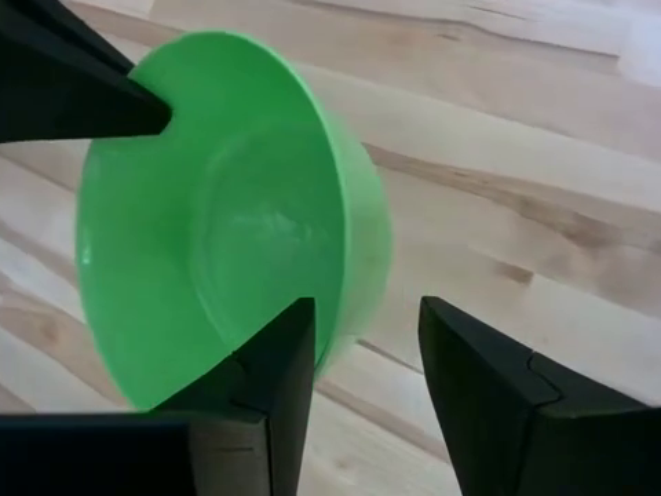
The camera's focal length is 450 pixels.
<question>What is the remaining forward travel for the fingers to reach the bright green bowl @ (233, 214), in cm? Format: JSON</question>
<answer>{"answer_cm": 8.6}</answer>
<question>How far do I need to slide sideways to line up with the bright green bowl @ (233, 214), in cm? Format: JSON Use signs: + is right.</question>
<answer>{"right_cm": -5.3}</answer>
